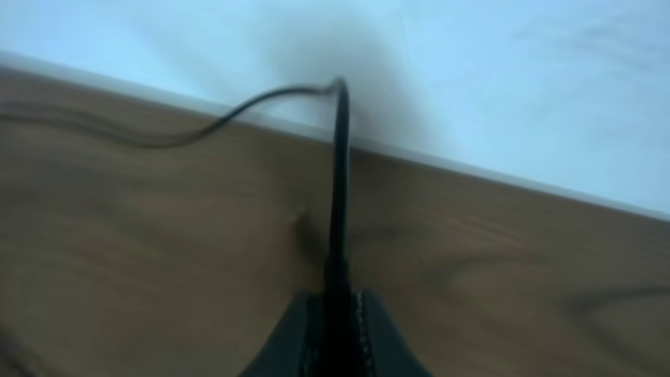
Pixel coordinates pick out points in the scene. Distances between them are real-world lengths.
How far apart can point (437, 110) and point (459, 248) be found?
0.109m

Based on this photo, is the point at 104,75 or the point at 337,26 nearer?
the point at 337,26

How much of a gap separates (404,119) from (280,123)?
0.108 m

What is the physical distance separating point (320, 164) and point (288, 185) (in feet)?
0.108

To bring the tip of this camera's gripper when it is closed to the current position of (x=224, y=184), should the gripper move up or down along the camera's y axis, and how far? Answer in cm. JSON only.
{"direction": "up", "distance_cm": 3.7}

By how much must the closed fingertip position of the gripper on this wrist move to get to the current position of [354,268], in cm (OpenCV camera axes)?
(1.3, 2.5, 15.7)

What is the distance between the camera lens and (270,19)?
0.222 metres

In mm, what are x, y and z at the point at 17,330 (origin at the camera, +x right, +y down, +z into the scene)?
(-205, 90, 216)

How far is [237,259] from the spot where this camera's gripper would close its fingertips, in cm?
17.0

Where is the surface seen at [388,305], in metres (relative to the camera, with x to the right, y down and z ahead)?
(0.037, 0.083, 0.244)

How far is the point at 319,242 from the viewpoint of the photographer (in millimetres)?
259

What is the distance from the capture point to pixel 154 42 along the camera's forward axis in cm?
26.9

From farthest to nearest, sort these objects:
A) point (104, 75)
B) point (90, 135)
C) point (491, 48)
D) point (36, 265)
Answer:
point (104, 75)
point (90, 135)
point (36, 265)
point (491, 48)

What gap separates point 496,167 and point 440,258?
0.329ft

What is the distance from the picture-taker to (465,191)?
289 mm

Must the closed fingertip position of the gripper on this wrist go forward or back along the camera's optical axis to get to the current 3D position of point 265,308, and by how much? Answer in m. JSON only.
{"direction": "forward", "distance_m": 0.140}

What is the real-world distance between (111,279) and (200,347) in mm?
80

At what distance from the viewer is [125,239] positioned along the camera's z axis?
246 millimetres

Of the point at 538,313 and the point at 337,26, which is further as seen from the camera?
the point at 538,313

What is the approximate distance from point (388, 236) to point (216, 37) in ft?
0.646

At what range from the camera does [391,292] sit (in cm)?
24.8

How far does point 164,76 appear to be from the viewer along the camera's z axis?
0.988 ft

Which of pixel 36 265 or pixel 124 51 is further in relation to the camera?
pixel 124 51

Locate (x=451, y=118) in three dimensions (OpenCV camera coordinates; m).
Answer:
(0.088, -0.054, 0.261)

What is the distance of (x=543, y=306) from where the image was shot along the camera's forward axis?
254 mm

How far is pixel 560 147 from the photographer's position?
0.851ft

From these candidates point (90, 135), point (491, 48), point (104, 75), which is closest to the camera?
point (491, 48)
